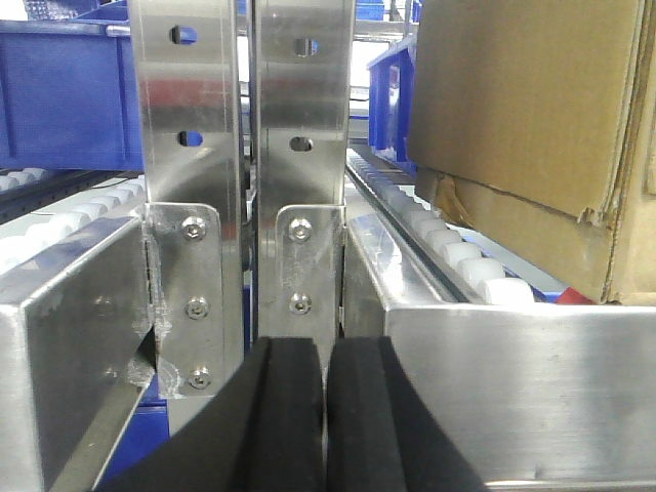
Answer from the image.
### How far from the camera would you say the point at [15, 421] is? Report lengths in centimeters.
16 centimeters or so.

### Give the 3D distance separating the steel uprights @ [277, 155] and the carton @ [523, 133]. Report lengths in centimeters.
About 16 centimeters apart.

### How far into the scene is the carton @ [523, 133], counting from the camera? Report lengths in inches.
The camera is 13 inches from the carton @ [523, 133].

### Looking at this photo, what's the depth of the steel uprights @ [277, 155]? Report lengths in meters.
It's about 0.27 meters away.

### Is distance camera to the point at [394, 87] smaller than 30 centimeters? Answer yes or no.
no

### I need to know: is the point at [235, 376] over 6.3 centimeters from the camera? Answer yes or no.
yes

